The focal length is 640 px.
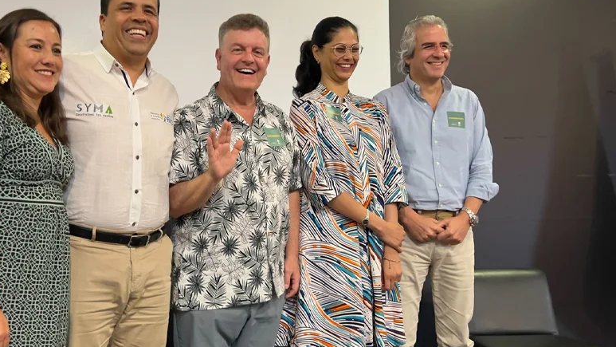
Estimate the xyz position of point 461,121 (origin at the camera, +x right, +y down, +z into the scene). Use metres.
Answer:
(0.72, -0.24, 3.07)

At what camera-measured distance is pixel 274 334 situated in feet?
7.82

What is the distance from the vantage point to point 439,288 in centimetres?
302

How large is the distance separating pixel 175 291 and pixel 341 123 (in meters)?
0.95

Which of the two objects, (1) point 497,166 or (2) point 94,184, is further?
(1) point 497,166

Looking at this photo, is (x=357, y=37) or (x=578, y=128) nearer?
(x=357, y=37)

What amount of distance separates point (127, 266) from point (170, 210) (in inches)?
11.3

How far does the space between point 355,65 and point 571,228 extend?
2.48m

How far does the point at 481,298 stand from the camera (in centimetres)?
377

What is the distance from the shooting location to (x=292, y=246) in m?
2.51

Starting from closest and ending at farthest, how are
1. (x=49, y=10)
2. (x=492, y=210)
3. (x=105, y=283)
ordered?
1. (x=105, y=283)
2. (x=49, y=10)
3. (x=492, y=210)

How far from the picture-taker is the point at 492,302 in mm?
3768

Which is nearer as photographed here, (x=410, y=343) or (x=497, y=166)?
(x=410, y=343)

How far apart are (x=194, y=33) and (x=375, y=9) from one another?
1201 millimetres

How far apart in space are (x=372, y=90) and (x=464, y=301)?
4.90 feet

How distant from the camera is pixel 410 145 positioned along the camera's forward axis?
299 cm

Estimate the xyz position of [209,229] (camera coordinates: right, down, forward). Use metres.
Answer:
(-0.35, 0.20, 2.26)

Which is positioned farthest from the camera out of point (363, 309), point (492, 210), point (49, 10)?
point (492, 210)

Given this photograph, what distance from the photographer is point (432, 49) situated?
9.97 ft

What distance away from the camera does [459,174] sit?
302 centimetres

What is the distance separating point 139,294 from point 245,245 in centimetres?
41

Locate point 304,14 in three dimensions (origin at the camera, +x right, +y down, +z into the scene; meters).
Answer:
(-0.03, -0.91, 3.72)

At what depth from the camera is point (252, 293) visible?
7.38ft
